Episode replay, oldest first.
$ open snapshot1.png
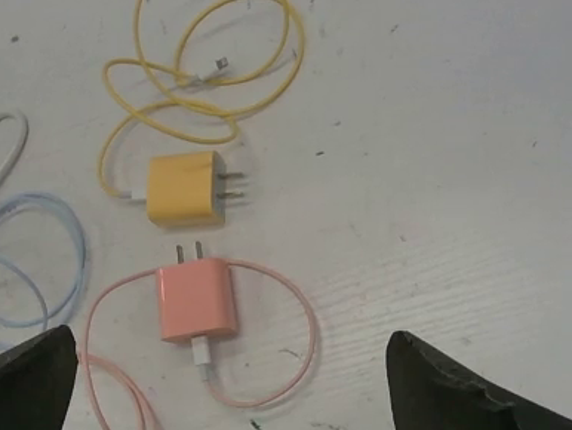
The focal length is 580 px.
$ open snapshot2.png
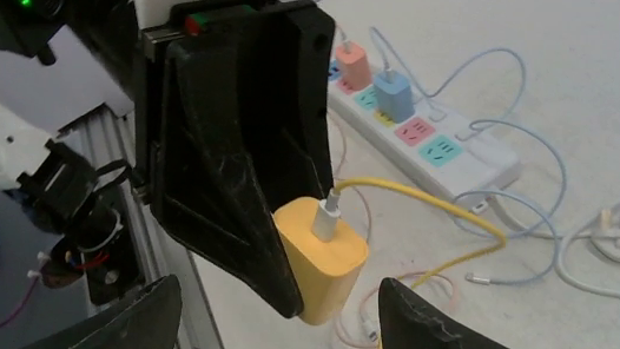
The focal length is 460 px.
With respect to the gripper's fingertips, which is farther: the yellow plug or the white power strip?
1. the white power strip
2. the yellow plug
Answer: 1. the white power strip
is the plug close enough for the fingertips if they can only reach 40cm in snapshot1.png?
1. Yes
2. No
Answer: 1. Yes
